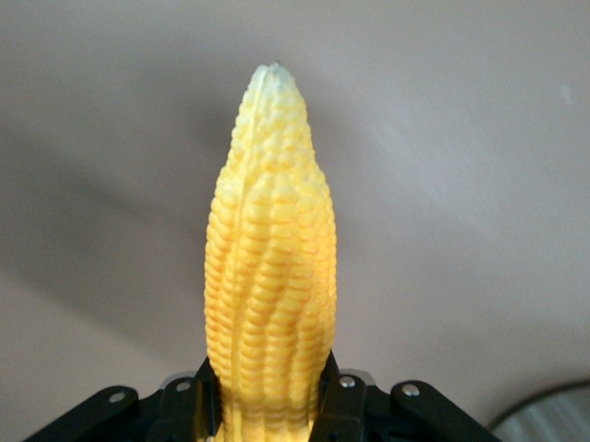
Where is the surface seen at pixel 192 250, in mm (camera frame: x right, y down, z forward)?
(-85, 22, 289)

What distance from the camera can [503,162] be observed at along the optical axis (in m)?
0.249

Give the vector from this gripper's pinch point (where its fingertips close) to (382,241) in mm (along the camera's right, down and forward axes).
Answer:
(76, -45, 108)

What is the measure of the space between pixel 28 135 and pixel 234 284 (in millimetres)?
269

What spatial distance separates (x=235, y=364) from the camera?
0.375 ft

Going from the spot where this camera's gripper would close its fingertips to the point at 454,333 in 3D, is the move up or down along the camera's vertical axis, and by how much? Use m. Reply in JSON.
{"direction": "down", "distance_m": 0.031}

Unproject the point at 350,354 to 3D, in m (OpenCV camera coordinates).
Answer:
(0.046, 0.113, 0.302)

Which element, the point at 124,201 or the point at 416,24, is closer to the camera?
the point at 416,24

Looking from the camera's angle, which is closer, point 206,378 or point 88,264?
point 206,378

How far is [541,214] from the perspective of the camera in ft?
0.840

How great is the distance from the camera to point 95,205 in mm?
286

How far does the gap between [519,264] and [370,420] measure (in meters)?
0.221

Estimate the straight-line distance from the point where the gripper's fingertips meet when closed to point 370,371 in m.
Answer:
0.173

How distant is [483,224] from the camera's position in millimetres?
262

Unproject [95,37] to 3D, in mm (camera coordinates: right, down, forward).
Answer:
(-143, -131, 250)

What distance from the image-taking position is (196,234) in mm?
285

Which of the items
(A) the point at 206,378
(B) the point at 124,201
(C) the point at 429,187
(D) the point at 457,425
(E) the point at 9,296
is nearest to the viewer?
(D) the point at 457,425

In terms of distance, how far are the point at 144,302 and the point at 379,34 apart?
0.279 m

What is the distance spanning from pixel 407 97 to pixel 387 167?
4.9 cm

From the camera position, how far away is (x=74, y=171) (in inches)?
11.02

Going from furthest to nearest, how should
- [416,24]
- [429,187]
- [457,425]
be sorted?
[429,187] → [416,24] → [457,425]

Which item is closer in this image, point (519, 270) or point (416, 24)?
point (416, 24)

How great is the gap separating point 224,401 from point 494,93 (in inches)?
9.64

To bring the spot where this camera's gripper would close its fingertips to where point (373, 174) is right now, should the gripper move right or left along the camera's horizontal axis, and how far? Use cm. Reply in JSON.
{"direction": "right", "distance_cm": 6.6}

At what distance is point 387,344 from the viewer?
29.6 centimetres

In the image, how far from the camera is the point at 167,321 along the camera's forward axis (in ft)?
1.019

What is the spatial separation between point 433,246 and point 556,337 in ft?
0.417
